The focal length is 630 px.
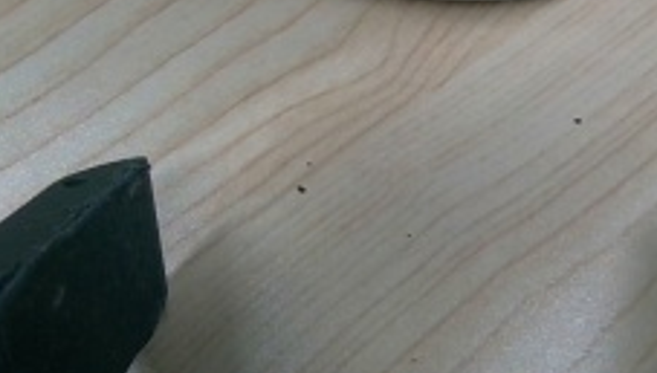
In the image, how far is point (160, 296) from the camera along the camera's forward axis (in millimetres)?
100

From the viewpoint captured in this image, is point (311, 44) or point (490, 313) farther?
point (311, 44)

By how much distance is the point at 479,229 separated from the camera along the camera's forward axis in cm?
10.2

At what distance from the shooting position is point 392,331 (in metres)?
0.096

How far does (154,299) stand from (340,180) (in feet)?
0.116

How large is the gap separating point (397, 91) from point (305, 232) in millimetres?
32

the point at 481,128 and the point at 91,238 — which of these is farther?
the point at 481,128

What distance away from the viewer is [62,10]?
130 mm

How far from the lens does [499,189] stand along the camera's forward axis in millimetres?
105

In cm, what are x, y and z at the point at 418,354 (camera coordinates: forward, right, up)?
(9.4, 1.4, -2.6)

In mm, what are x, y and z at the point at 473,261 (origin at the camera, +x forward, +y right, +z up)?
(100, 24, -12)

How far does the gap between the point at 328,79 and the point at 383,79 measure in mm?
10

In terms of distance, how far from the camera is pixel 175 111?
0.118 m

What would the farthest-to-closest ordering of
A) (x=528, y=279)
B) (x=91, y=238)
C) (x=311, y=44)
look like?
1. (x=311, y=44)
2. (x=528, y=279)
3. (x=91, y=238)

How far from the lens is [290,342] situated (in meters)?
0.097

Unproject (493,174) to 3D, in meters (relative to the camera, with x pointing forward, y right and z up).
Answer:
(0.106, 0.029, 0.002)

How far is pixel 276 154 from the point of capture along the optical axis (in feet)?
0.367

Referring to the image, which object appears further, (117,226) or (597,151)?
(597,151)

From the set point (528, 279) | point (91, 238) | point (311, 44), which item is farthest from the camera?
point (311, 44)

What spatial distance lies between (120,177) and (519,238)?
6.1cm

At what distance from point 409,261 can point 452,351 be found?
0.63 inches

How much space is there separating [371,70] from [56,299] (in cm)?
6.9

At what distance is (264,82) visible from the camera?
0.119 m
